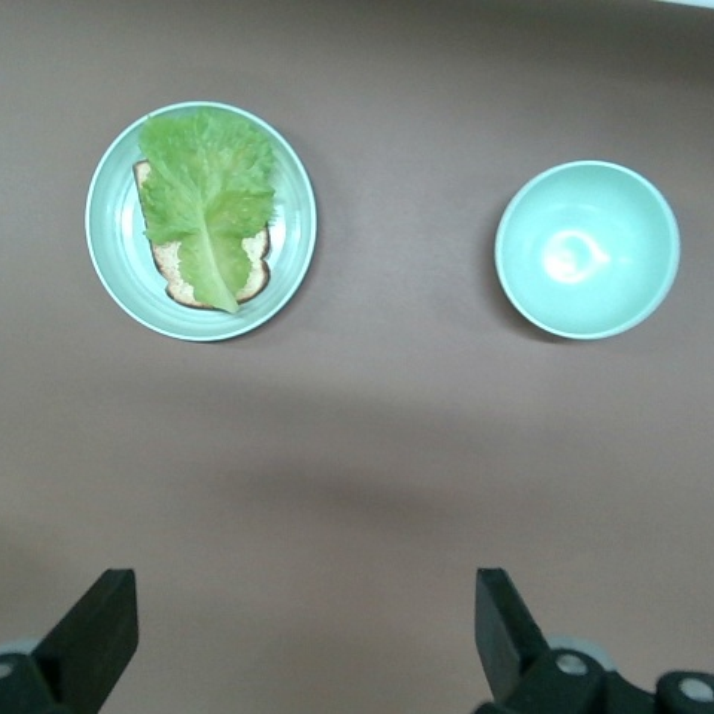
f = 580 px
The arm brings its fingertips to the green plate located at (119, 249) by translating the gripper 0.187m left, 0.132m up and 0.353m forward.
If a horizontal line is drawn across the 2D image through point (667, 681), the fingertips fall above it.
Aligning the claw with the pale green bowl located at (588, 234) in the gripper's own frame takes 0.211m right and 0.141m up.
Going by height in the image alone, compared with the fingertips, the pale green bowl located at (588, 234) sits higher.
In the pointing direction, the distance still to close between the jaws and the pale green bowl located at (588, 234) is 0.323m.
